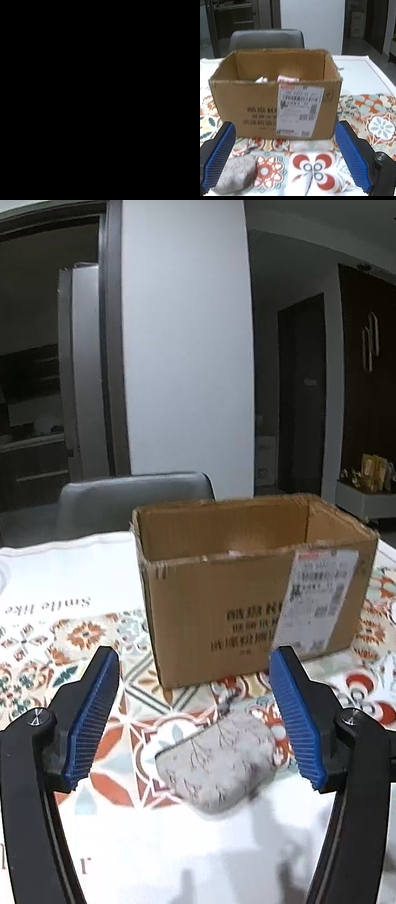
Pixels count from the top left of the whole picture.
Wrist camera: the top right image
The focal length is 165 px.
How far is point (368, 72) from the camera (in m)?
0.578
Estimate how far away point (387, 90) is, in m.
0.467
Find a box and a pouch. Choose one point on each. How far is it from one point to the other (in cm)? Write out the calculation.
Box: at (277, 98), depth ≈ 27.3 cm
Pouch: at (237, 175), depth ≈ 22.9 cm
Offset in the image plane ≈ 14.2 cm
Depth offset = 27.3 - 22.9 = 4.4 cm
Straight-line distance = sqrt(offset in the image plane^2 + depth offset^2) = sqrt(14.2^2 + 4.4^2) = 14.9 cm
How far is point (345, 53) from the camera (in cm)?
262.6
